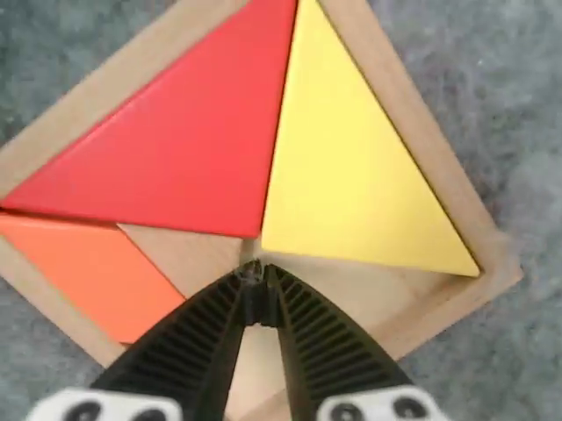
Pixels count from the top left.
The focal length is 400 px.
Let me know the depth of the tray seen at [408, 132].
112 millimeters
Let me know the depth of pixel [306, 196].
113 millimeters
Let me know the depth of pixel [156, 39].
97 millimeters
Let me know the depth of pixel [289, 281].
114 millimeters
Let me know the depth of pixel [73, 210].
107 millimeters
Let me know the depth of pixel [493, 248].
126 millimeters
